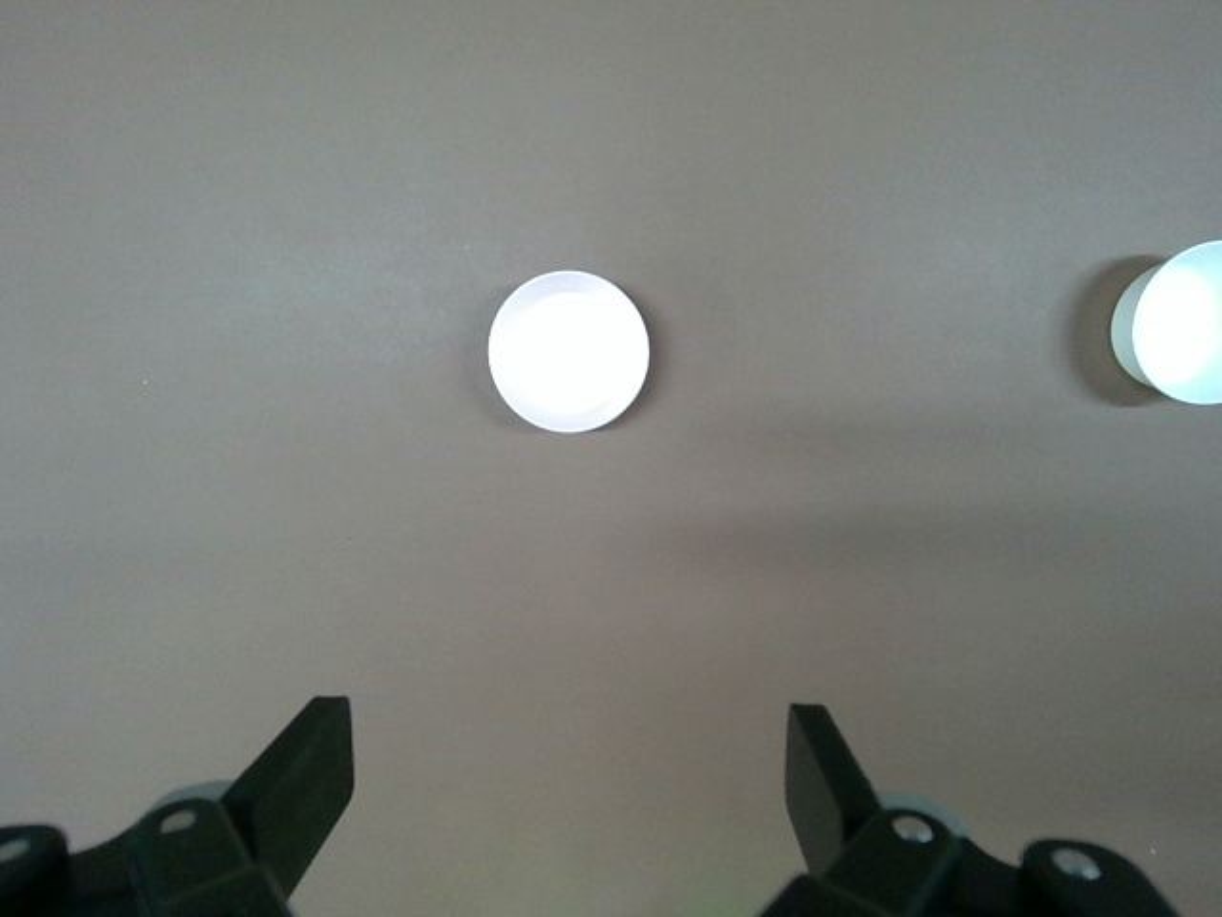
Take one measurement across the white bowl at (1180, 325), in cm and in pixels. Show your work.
True span ≈ 9.9 cm
Edge pixels: (1164, 262), (1164, 396)
Span in the image = 396 - 262 = 134 px
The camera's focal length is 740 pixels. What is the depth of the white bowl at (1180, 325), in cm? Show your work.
Depth = focal length * true span / span in the image = 740 * 9.9 / 134 = 54.7 cm
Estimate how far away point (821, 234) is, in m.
0.581
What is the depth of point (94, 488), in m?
0.620
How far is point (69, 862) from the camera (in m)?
0.101
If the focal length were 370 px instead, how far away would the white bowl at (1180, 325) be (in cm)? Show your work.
Depth = focal length * true span / span in the image = 370 * 9.9 / 134 = 27.3 cm
